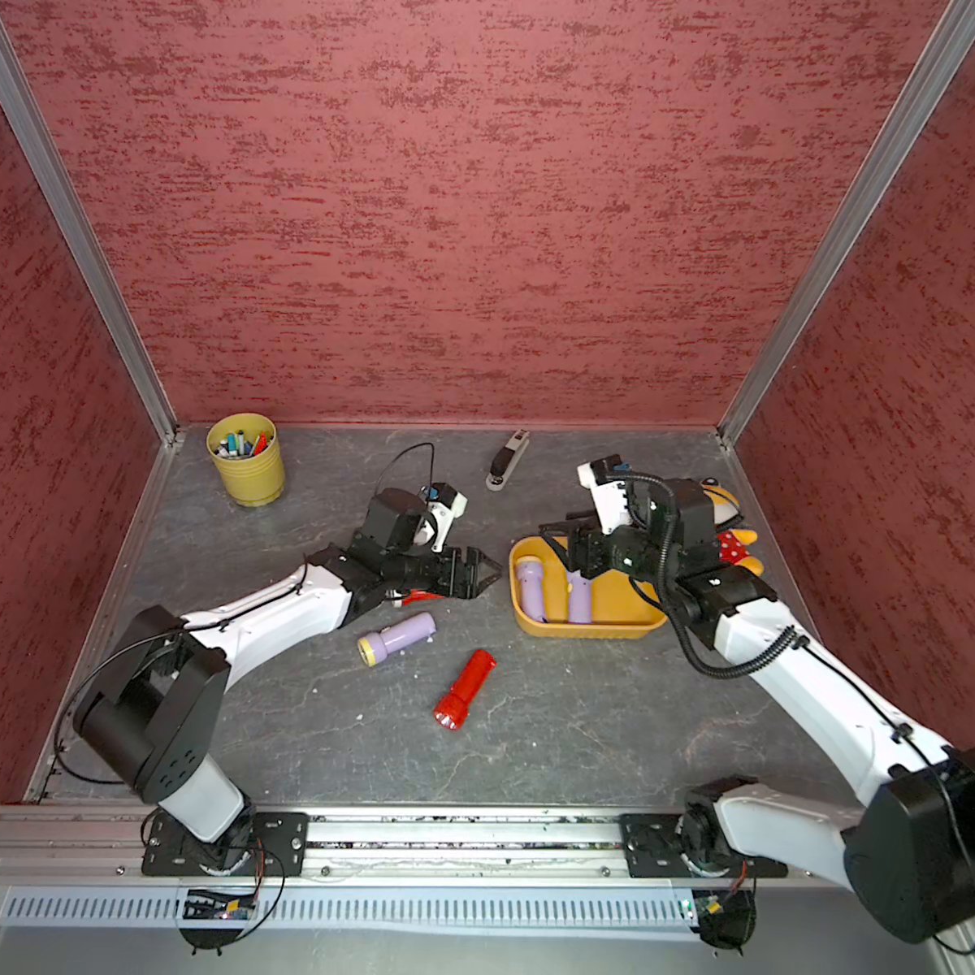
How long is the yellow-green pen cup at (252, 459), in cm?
17.8
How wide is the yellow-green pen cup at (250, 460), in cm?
11.1
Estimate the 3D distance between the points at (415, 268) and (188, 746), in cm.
78.3
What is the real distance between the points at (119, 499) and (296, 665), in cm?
48.3
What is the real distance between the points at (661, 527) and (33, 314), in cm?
88.8
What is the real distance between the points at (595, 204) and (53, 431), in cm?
89.4
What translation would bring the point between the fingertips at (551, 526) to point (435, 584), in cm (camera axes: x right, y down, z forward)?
-16.1, 7.3, -4.8
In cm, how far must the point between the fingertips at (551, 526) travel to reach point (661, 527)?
21.1
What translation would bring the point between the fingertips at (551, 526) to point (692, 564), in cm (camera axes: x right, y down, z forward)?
10.9, 2.7, -19.1
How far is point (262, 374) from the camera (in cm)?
116.4
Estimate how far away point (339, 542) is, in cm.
105.8
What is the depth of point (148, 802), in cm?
44.8
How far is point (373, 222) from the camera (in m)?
0.915
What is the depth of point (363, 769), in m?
0.819
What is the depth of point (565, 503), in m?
1.118
